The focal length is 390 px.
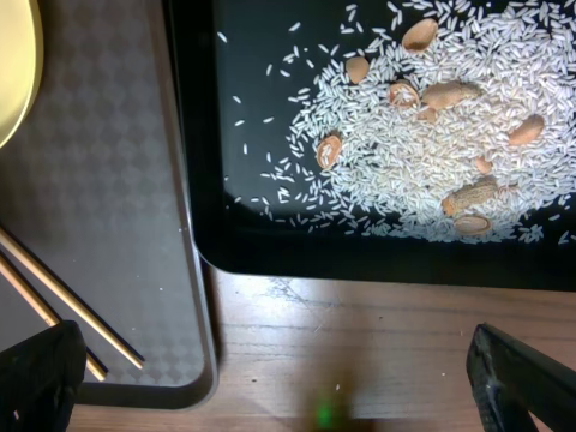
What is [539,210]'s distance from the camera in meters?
0.241

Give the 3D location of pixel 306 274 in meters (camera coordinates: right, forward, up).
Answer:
(0.011, 0.235, -0.035)

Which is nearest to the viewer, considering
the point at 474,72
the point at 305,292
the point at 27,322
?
the point at 474,72

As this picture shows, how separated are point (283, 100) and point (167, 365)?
0.781ft

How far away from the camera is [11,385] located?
0.237ft

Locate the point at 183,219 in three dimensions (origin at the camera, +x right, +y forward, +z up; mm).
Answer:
(-72, 265, -2)

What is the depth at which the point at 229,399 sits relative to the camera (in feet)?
1.106

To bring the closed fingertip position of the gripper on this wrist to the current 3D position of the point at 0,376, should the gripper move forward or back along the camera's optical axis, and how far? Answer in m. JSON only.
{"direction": "back", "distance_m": 0.025}

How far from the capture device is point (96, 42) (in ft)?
0.731

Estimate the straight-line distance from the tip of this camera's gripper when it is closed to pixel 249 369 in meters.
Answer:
0.246

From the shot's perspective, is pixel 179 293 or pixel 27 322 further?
pixel 27 322

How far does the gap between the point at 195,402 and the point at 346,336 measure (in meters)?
0.141

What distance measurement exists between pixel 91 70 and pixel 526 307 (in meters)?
0.325

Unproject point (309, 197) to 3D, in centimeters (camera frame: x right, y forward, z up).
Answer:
(1.3, 25.1, 1.2)

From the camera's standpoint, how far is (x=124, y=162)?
0.252 m

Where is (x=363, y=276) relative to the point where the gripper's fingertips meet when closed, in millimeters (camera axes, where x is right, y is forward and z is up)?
(49, 140, -2)

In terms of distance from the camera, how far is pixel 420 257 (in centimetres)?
24.9

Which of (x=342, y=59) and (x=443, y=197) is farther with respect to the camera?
(x=443, y=197)

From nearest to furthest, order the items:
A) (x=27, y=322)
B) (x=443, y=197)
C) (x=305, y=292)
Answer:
(x=443, y=197)
(x=305, y=292)
(x=27, y=322)

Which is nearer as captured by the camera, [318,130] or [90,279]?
[318,130]

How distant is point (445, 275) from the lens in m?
0.236

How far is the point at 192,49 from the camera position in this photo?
21.2 cm

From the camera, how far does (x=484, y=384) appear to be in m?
0.088

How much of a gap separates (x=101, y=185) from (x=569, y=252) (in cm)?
30.6

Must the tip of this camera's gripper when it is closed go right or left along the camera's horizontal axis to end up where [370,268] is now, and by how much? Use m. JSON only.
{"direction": "right", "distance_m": 0.054}

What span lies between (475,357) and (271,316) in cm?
21.7

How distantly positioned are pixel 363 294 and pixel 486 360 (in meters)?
0.197
